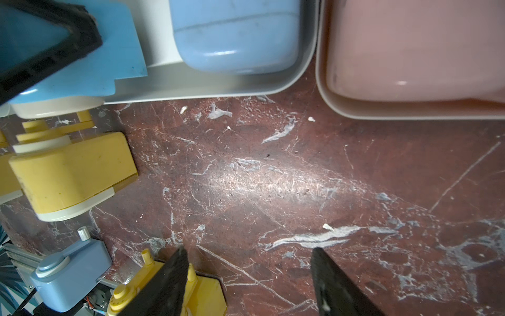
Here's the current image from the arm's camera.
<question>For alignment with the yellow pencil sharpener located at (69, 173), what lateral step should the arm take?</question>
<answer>Best guess: 16.6 centimeters left.</answer>
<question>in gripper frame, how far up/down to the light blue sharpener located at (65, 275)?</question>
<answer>The gripper should go 18.0 centimeters down.</answer>
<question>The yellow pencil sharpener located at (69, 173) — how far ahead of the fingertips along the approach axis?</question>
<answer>Something like 7.5 centimeters.</answer>
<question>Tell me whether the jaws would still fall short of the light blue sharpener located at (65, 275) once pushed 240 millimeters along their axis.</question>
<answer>no</answer>
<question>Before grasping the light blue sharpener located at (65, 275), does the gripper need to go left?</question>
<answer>yes</answer>
